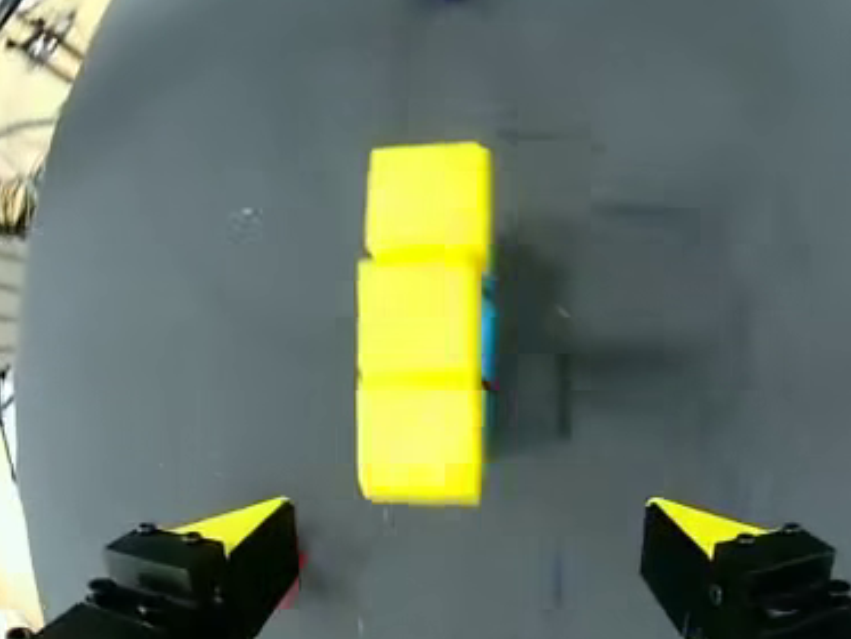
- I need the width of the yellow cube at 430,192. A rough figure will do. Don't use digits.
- three centimetres
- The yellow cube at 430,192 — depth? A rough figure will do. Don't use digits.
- twelve centimetres
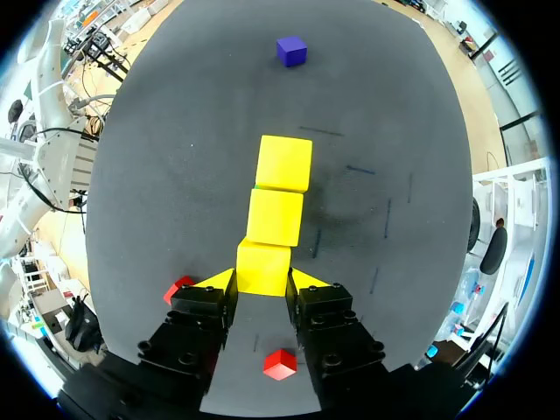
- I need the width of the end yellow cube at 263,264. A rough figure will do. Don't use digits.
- three centimetres
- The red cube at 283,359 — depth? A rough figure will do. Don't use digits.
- seventeen centimetres
